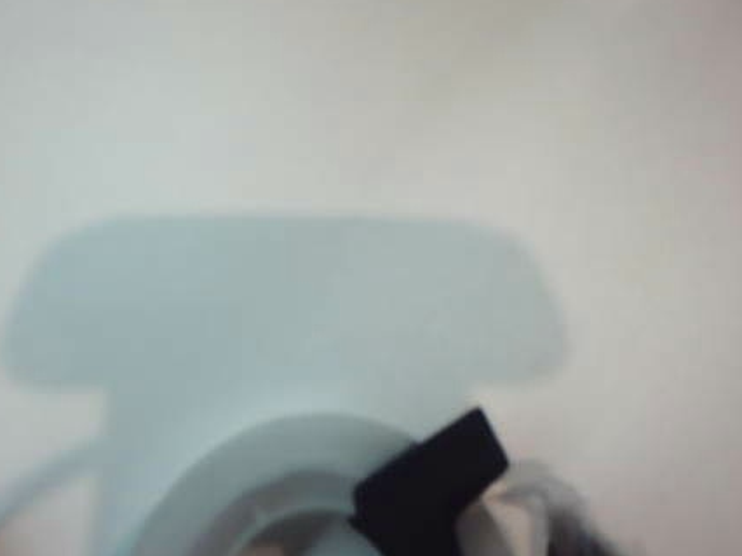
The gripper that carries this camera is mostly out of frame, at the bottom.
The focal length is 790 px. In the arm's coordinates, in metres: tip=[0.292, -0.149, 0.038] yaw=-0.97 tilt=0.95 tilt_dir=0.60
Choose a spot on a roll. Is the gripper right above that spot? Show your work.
Roll: at (279, 542)
Where the gripper would land: (253, 549)
Error right in the picture ~ 0.003 m
Error up in the picture ~ 0.001 m
Picture right, in the arm's axes = (cos(yaw), sin(yaw)) = (cos(-0.97), sin(-0.97)) = (0.565, -0.825)
Picture up, in the arm's axes = (-sin(yaw), cos(yaw)) = (0.825, 0.565)
Move = error right * picture right + error up * picture up = 0.003 * (0.565, -0.825) + 0.001 * (0.825, 0.565) = (0.003, -0.002) m
New position = tip + move = (0.292, -0.149) + (0.003, -0.002) = (0.295, -0.151) m
Length of the move = sqrt(0.003**2 + (-0.002)**2) = 0.004 m
Lined up (within 0.02 m)? 0.004 < 0.02, so yes
